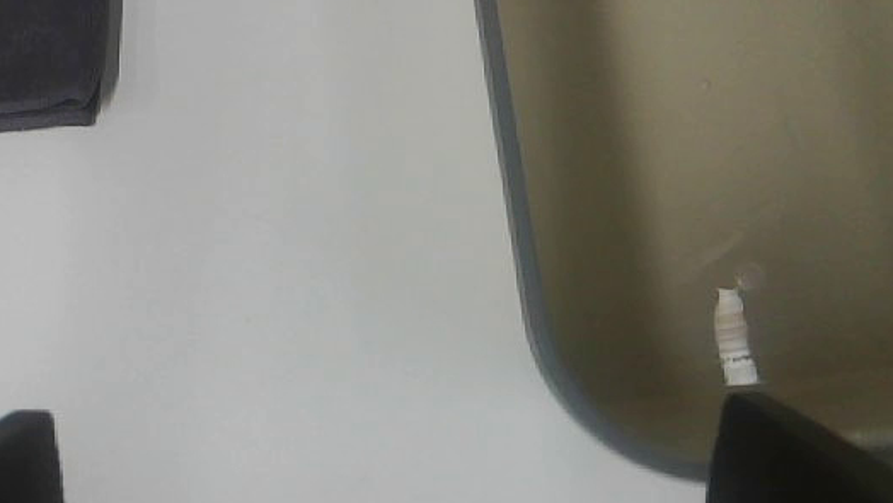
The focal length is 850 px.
For alignment with the small white label at (731, 336), the direction of travel is right.
Measured along the approach axis, the fingertips are short of the small white label at (731, 336) by 11 inches.
